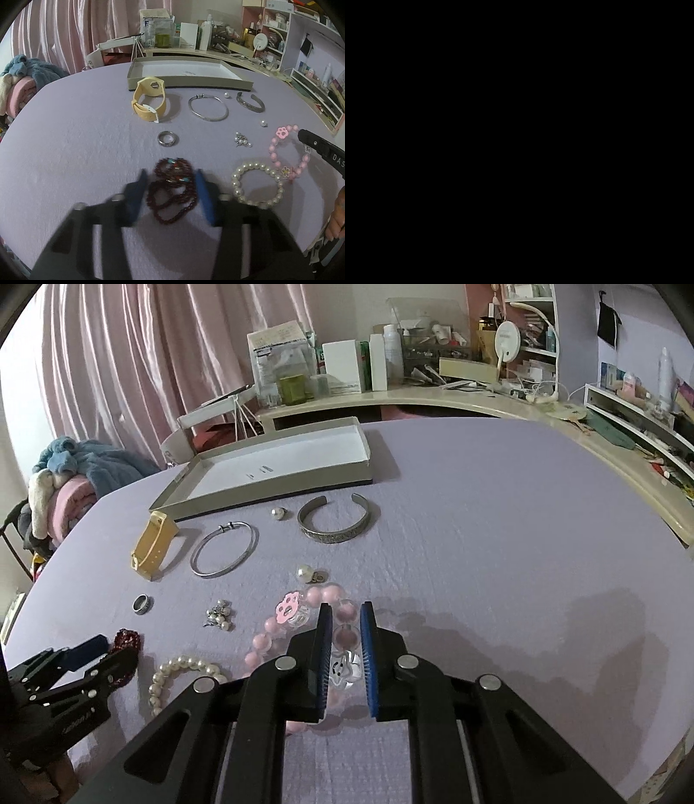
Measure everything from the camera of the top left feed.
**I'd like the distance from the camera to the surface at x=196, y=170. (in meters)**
0.134

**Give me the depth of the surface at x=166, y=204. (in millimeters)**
109

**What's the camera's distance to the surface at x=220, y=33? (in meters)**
0.763

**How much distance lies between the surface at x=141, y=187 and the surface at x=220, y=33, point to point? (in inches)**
47.4

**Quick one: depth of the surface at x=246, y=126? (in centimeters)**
18.8

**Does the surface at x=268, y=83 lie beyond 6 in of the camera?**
yes

